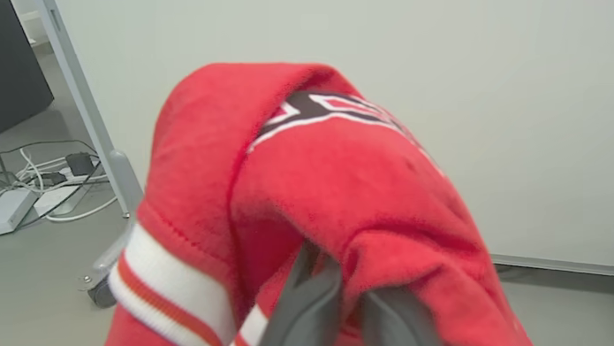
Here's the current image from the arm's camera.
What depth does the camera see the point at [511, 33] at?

0.525 m.

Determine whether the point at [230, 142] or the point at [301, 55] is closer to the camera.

The point at [230, 142].

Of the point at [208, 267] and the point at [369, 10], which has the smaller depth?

The point at [208, 267].

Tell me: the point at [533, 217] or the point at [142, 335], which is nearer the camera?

The point at [142, 335].

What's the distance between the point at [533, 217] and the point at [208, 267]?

0.660 m.

